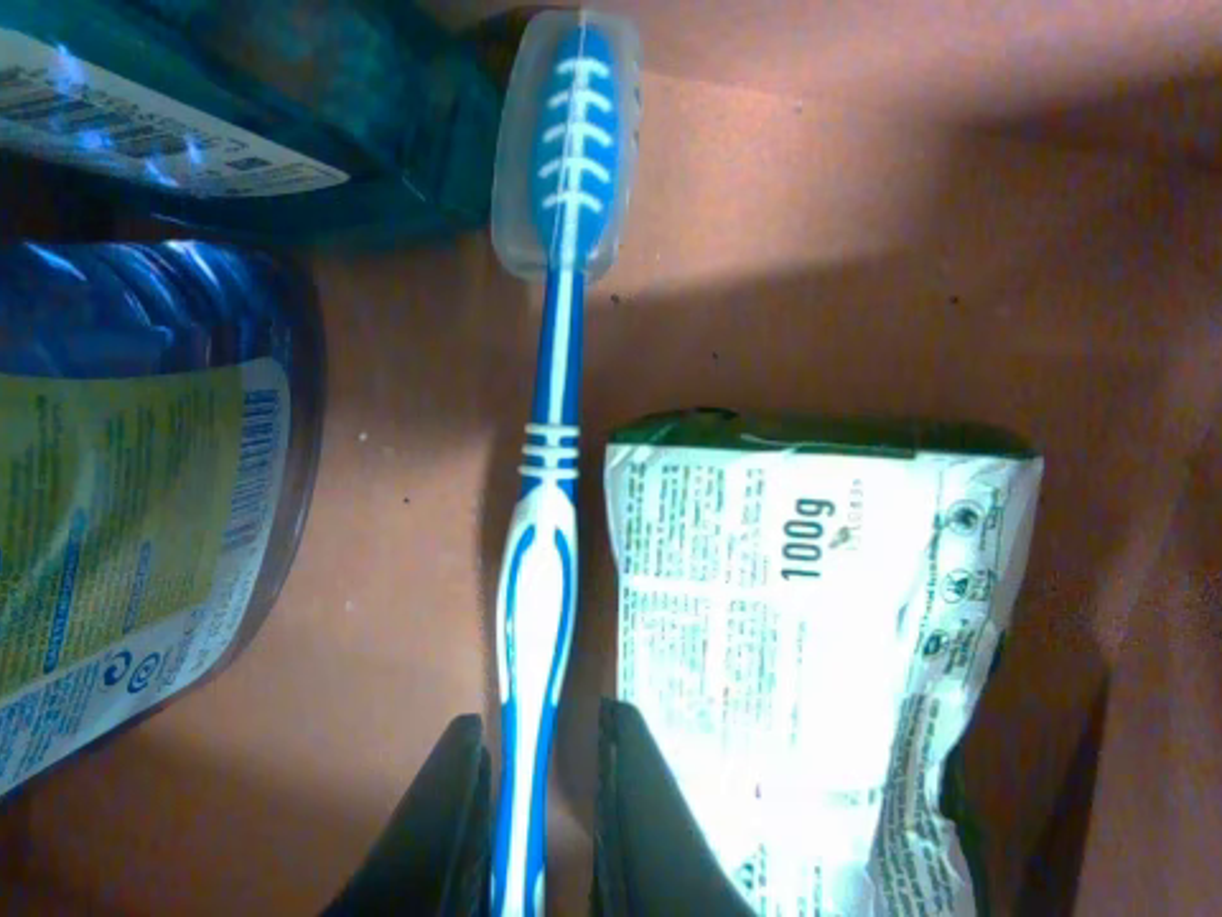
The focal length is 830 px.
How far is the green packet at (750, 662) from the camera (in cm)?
10.6
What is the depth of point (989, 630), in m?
0.105
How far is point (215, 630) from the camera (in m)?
0.137
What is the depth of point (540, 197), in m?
0.111
